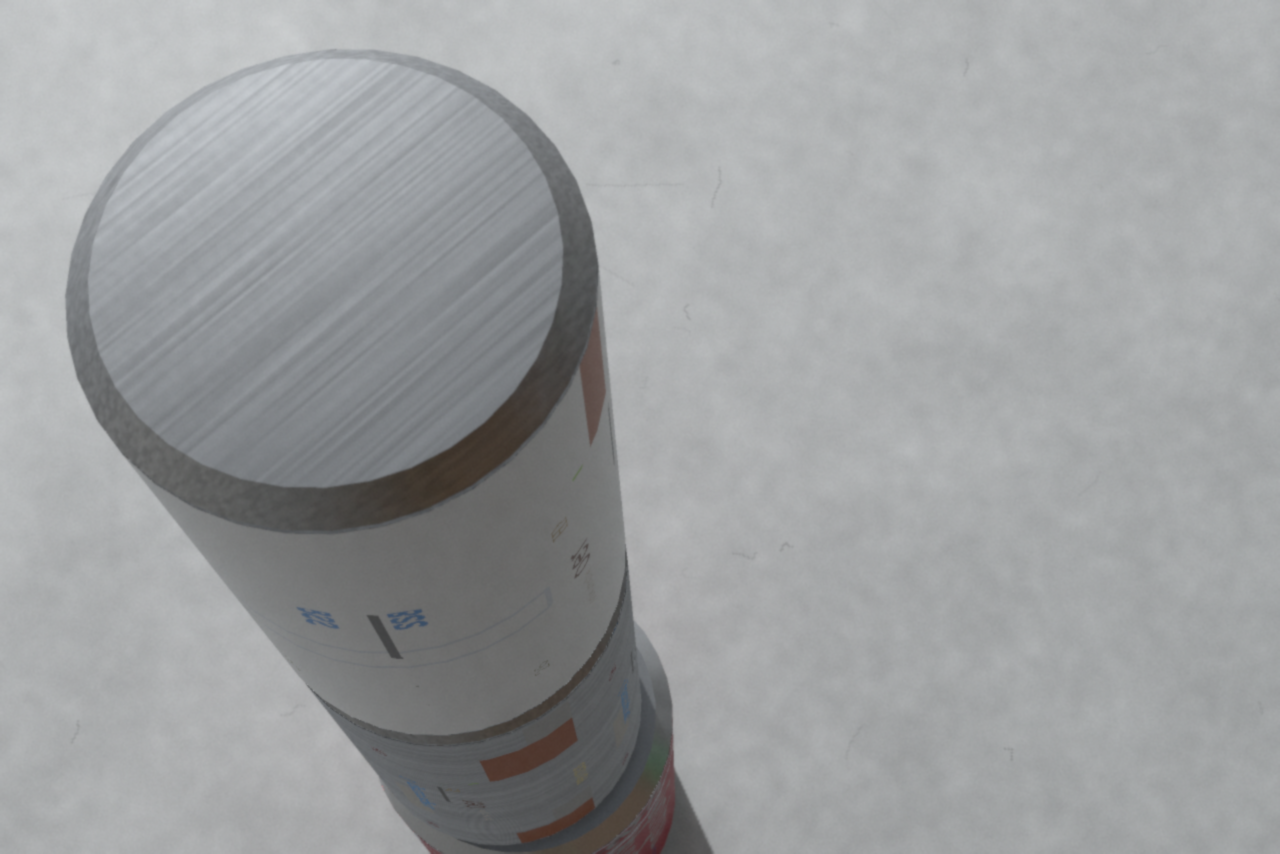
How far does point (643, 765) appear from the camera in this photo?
452mm

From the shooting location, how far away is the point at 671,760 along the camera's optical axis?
1.576 ft

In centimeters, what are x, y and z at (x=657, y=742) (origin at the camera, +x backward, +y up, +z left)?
(-45.5, -7.6, -0.4)

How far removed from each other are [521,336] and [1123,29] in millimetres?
478

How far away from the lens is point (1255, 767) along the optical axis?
1.832 ft

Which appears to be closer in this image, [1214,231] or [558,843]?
[558,843]

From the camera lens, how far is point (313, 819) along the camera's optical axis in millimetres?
559

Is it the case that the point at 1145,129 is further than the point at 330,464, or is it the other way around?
the point at 1145,129

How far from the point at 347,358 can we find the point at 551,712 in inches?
5.13

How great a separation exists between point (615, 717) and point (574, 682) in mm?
56

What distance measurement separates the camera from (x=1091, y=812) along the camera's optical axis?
1.820ft

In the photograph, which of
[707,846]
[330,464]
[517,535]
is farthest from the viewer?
[707,846]

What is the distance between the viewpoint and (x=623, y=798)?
1.475ft

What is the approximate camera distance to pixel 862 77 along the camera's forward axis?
2.121 feet

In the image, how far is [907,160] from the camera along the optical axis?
63.5cm

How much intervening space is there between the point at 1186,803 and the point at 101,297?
41.6cm

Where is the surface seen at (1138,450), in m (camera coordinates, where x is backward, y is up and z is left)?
(-0.595, -0.007, -0.157)
